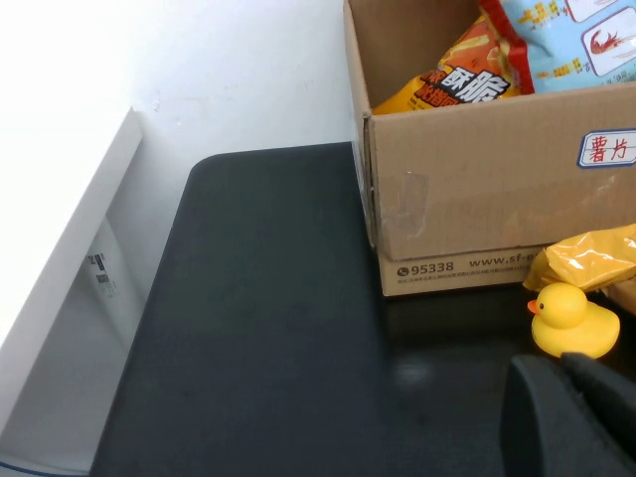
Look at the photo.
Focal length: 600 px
[INFO] point 75,123 distance from lens (meters): 0.657
[INFO] point 338,30 depth value (meters): 0.581
[INFO] closer to camera (point 330,247 vs the yellow duck at 571,318): yellow duck at 571,318
[INFO] measured distance the yellow duck at 571,318 to point 187,335 (meters): 0.260
